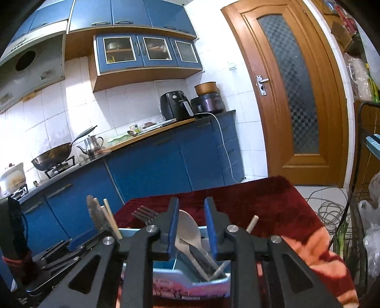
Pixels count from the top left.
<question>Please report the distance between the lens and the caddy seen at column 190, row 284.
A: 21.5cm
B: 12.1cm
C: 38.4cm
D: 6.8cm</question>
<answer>B</answer>
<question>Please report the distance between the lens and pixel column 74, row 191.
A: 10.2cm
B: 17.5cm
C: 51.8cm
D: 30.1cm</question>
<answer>C</answer>
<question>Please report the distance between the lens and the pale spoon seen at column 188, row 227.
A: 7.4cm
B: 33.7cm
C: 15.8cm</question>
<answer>C</answer>
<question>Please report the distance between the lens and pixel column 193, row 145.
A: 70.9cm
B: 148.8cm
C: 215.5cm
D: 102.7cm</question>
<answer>D</answer>
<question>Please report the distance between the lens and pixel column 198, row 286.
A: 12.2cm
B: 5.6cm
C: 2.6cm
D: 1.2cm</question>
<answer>A</answer>
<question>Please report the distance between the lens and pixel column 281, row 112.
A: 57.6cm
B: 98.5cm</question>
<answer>B</answer>
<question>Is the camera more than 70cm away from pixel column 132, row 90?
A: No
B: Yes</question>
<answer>B</answer>
